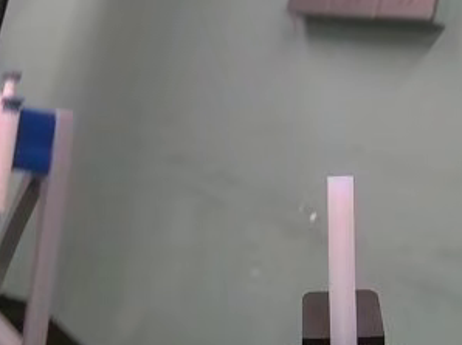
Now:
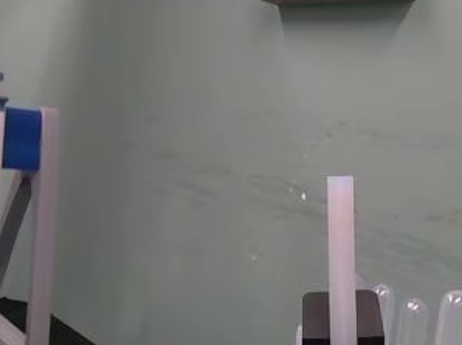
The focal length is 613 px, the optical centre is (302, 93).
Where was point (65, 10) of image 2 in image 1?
[87, 1]
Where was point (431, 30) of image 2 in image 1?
[459, 61]
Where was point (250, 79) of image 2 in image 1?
[268, 91]
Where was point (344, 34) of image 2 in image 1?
[369, 56]
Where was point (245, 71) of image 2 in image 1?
[264, 83]
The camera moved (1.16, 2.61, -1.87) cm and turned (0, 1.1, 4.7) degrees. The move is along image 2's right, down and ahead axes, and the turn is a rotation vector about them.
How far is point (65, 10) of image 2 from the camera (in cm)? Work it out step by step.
In image 1: (87, 1)
Lens distortion: small
With the camera's turn undone = (87, 1) rotated by (0, -1.1, -4.7) degrees = (67, 19)
Shift in y = 19 − 10 = 9 px, too small to triangulate
Estimated depth ≈ 149.6 cm
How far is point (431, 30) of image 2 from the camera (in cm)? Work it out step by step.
In image 1: (459, 61)
Lens distortion: small
With the camera's turn undone = (459, 61) rotated by (0, -1.1, -4.7) degrees = (443, 49)
Shift in y = 49 − 30 = 19 px
Pixels from centre = 49 − 93 = -44 px
Depth = (focal length × move down − pixels from centre × move ahead) / shift = (613 × 2.61 − (-44) × (-1.87)) / 19 = (1599.93 − 82.28) / 19 = 1517.65 / 19 = 79.9 cm
